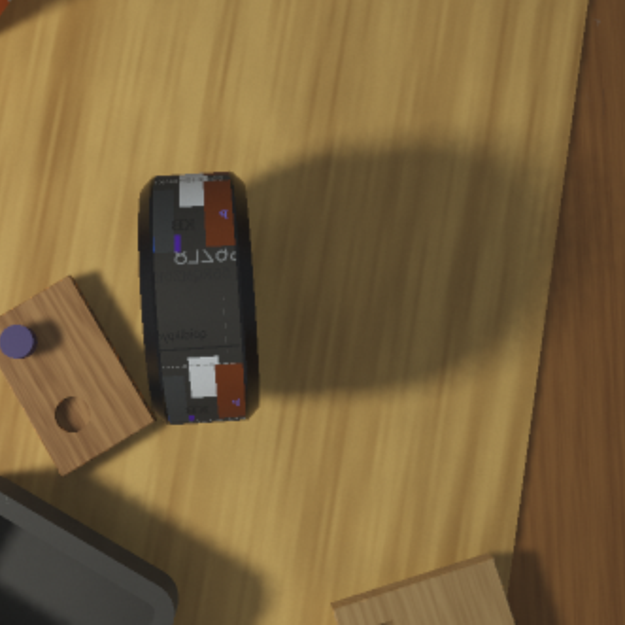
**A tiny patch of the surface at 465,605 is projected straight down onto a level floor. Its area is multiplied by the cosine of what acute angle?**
0 degrees

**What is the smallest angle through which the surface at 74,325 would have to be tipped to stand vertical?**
90 degrees

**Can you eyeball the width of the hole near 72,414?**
1.3 centimeters

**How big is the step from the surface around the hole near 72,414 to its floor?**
0.4 centimeters

